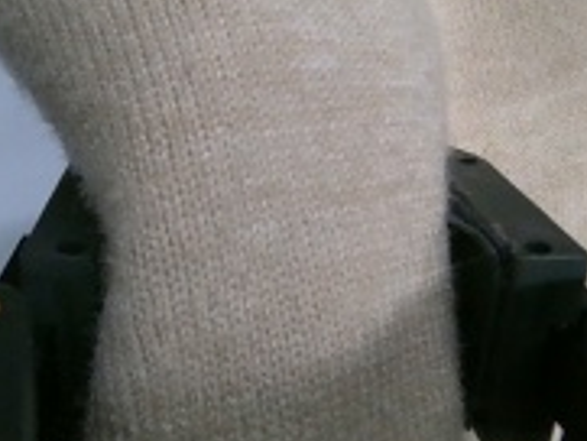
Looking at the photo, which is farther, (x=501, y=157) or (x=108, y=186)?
(x=501, y=157)

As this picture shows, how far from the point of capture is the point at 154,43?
74mm

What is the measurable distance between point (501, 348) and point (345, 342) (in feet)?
0.063

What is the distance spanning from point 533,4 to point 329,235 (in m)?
0.081

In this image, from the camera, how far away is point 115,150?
0.076 meters

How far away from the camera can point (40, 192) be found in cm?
29.2

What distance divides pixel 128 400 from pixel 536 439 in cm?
5.0

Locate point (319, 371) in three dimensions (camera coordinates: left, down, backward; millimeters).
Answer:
(-3, 16, -77)

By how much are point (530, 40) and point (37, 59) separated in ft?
0.308

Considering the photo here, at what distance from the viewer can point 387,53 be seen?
0.281 feet

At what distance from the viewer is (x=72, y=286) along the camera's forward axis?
0.077 m

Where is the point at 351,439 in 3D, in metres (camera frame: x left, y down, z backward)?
(-0.006, 0.024, -0.077)

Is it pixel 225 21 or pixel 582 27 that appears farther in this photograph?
pixel 582 27

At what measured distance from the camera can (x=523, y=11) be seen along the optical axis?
13.4 cm

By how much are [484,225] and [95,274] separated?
0.047 metres

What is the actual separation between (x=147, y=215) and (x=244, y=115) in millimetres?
15

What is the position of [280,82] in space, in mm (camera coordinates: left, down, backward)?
(2, -15, -77)

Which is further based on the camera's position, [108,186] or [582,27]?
[582,27]

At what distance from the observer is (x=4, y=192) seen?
11.22 inches

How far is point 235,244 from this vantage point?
0.249 feet

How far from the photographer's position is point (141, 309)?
0.249 feet
